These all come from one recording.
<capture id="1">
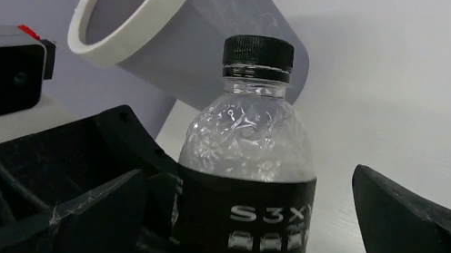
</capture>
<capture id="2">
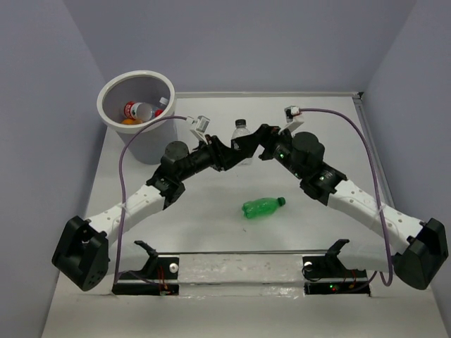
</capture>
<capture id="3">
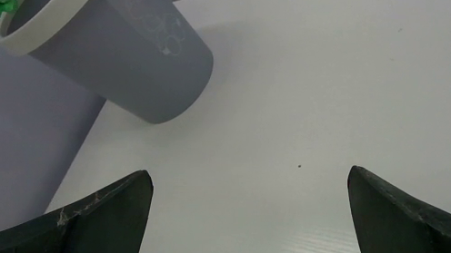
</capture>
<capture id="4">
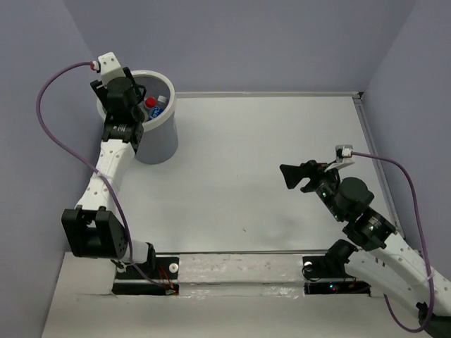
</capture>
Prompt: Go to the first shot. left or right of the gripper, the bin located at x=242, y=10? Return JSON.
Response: {"answer": "left"}

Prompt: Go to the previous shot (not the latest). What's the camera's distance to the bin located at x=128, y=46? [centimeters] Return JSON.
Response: {"answer_cm": 52.3}

